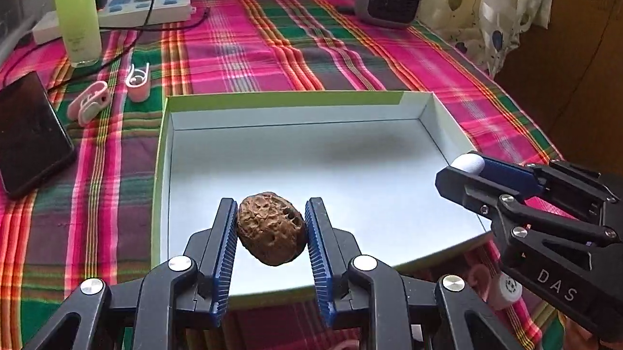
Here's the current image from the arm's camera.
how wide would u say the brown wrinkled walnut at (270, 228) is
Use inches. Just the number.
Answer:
1
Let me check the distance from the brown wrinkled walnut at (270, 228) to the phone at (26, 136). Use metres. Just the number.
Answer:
0.24
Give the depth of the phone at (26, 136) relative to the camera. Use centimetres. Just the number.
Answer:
20
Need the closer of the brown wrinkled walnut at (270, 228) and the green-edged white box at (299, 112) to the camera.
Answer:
brown wrinkled walnut
